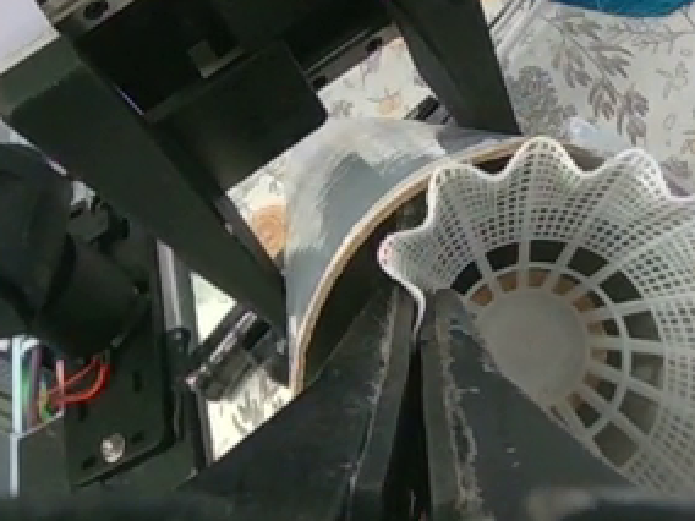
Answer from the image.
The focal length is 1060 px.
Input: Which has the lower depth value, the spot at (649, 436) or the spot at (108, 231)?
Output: spot at (649, 436)
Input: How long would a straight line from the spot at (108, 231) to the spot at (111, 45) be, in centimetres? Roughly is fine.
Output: 43
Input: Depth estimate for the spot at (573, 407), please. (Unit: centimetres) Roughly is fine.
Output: 17
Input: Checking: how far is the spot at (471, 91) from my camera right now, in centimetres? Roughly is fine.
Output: 26
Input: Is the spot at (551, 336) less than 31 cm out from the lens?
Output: Yes
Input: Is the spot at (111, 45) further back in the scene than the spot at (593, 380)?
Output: Yes
